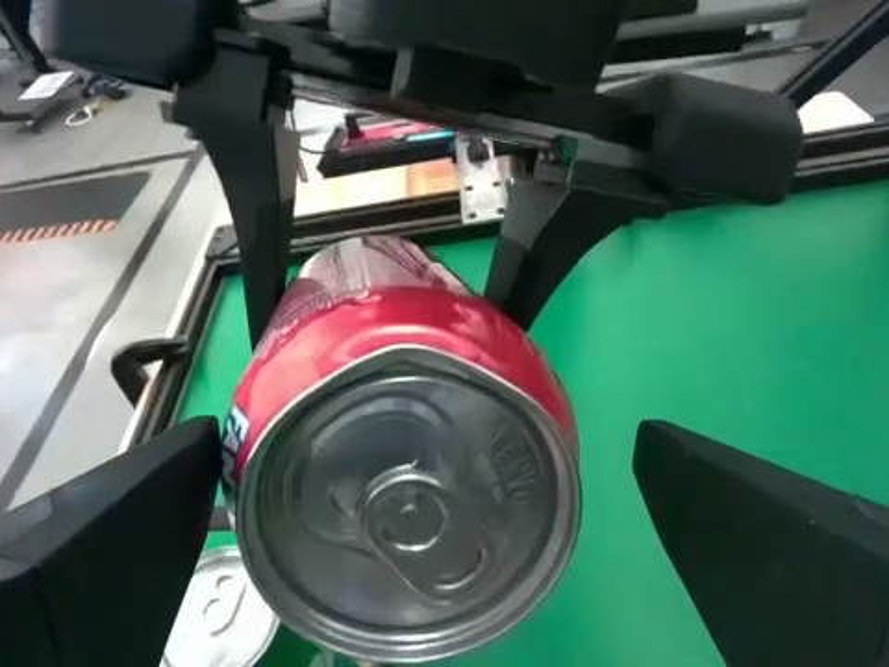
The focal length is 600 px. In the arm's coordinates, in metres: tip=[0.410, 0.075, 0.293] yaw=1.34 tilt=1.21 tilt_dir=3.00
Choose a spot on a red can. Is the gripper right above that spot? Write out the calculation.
Red can: at (399, 486)
Spot straight below the gripper: (431, 443)
Error right in the picture: about -0.005 m
Error up in the picture: about -0.014 m
Picture right, in the arm's axes = (cos(yaw), sin(yaw)) = (cos(1.34), sin(1.34)) = (0.229, 0.973)
Picture up, in the arm's axes = (-sin(yaw), cos(yaw)) = (-0.973, 0.229)
Move = error right * picture right + error up * picture up = -0.005 * (0.229, 0.973) + (-0.014) * (-0.973, 0.229) = (0.012, -0.008) m
New position = tip + move = (0.410, 0.075) + (0.012, -0.008) = (0.422, 0.067) m
Length of the move = sqrt(0.012^2 + (-0.008)^2) = 0.014 m
Lined up (within 0.02 m)? 0.014 < 0.02, so yes
